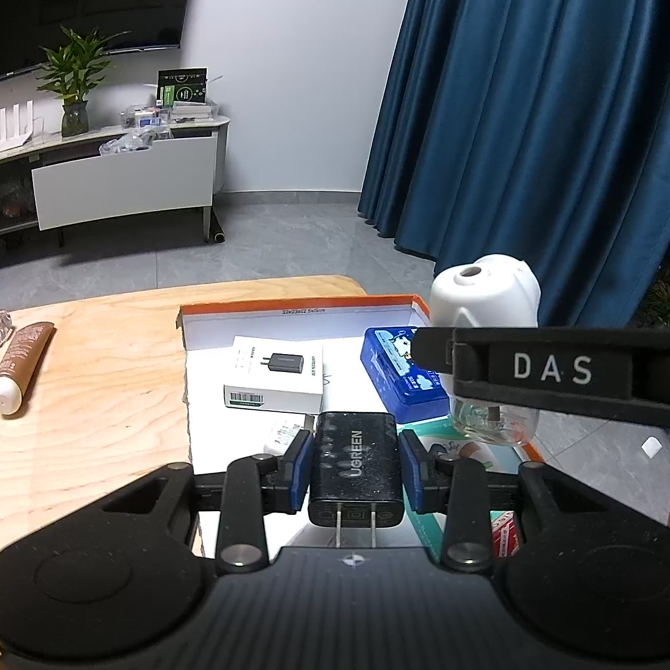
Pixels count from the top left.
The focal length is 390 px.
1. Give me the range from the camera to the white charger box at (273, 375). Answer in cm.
28.3
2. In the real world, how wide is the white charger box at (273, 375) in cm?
7.4
